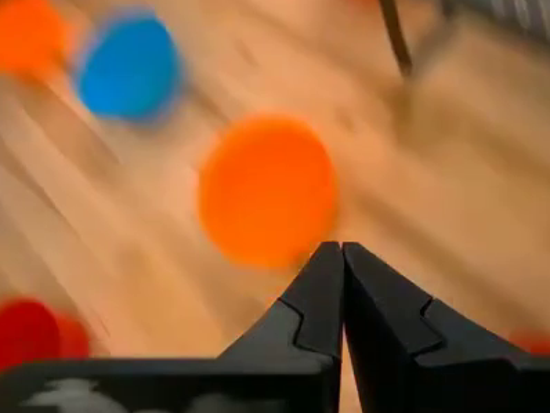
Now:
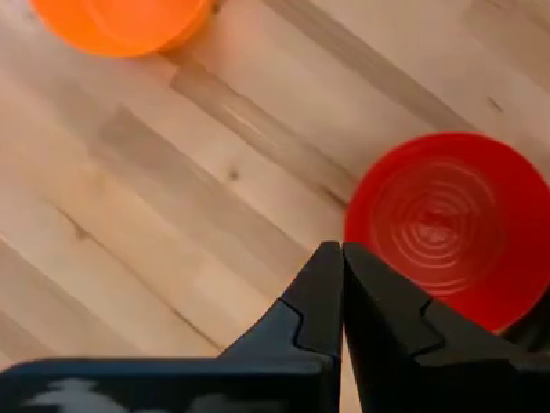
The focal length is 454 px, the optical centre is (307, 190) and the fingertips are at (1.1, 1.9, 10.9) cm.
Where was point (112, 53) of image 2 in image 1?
[253, 260]
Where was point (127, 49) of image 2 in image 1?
[263, 258]
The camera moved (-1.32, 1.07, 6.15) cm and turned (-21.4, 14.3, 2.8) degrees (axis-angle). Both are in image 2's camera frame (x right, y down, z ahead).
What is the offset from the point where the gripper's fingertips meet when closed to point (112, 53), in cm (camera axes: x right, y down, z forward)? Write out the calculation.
In image 1: (253, 260)
Lens distortion: small
Without the rotation = (253, 260) rotated by (21.4, -14.3, -2.8) degrees = (129, 92)
Shift in y = 92 − 53 = 39 px
Pixels from centre = 92 − 190 = -98 px
Depth = (focal length × move down − pixels from centre × move ahead) ÷ shift = (454 × 1.07 − (-98) × 6.15) ÷ 39 = (485.78 − (-602.7)) ÷ 39 = 1088.48 ÷ 39 = 27.9 cm
Right of the camera = (x − centre x) × depth ÷ focal length = (112 − 307) × 27.9 ÷ 454 = -12.0 cm
Down from the camera = (y − centre y) × depth ÷ focal length = (53 − 190) × 27.9 ÷ 454 = -8.4 cm
Offset = (right, down, depth) − fingertips = (-12.0, -8.4, 27.9) − (1.1, 1.9, 10.9) = (-13.1, -10.3, 17.0) cm
Between the fingers? no
